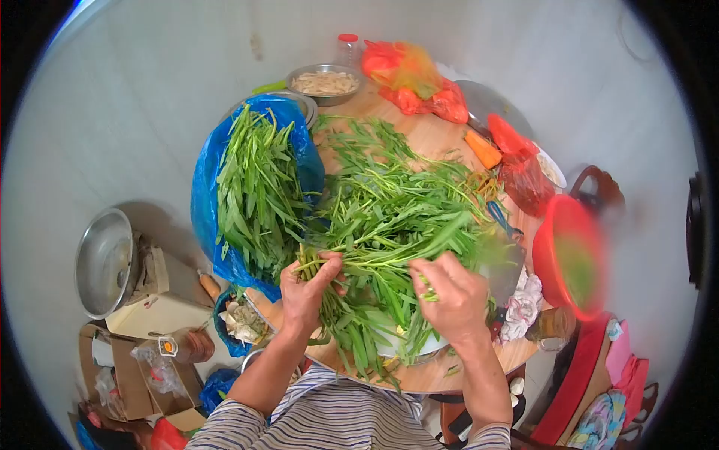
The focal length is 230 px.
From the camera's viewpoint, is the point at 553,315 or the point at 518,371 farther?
the point at 518,371

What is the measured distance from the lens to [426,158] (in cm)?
63.4

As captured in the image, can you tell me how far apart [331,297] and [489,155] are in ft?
2.169

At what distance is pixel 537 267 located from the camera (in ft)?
1.585

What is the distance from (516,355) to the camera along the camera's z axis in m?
0.405

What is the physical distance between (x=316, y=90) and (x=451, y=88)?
0.524 metres

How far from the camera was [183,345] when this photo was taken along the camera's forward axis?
744 millimetres

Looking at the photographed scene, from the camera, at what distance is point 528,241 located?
53.7 cm

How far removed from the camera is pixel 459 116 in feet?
2.277

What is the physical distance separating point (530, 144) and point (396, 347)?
72.8 cm

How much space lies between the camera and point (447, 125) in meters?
0.726

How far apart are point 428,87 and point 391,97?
145 millimetres

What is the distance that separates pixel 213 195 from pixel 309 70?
2.282 ft

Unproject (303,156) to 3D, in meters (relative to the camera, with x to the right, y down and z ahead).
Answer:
(-0.099, -0.150, 0.450)

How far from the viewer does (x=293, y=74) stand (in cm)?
71.1

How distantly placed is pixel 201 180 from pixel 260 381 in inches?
14.90

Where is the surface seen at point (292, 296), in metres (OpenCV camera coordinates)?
(-0.084, 0.094, 0.307)

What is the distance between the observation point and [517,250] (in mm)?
477

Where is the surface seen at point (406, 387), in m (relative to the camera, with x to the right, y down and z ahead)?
(0.111, 0.316, 0.376)
